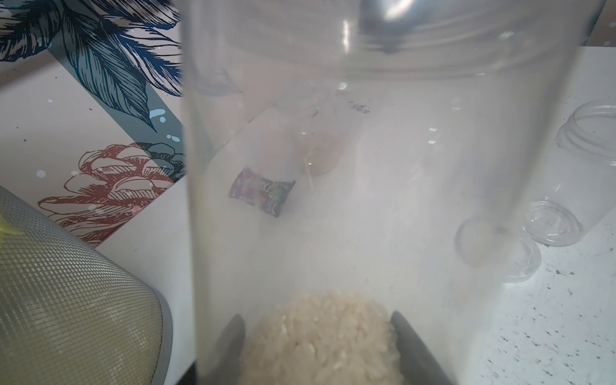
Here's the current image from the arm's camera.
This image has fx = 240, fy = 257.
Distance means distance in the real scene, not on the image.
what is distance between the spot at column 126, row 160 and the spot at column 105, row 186 0.056 meters
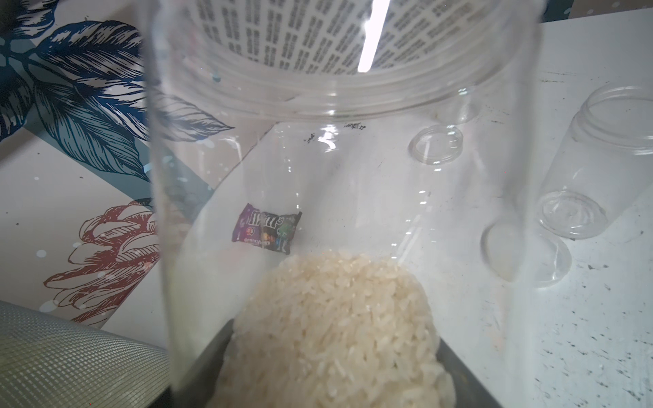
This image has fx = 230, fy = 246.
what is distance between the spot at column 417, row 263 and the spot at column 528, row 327 0.099 meters
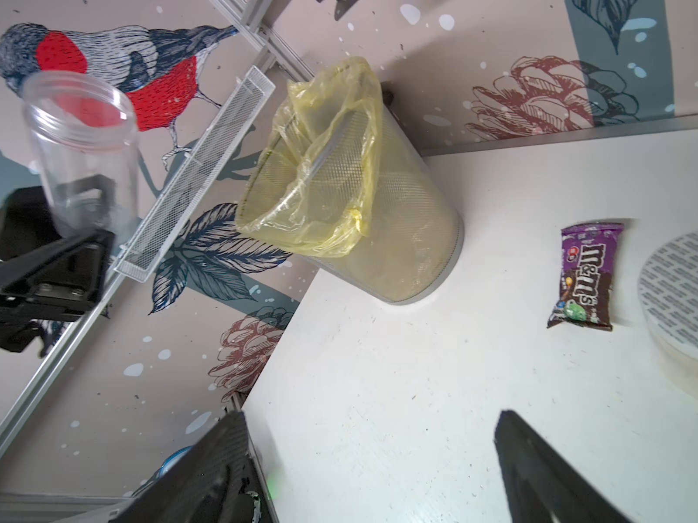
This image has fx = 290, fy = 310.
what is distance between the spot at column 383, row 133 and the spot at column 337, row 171 0.078 meters
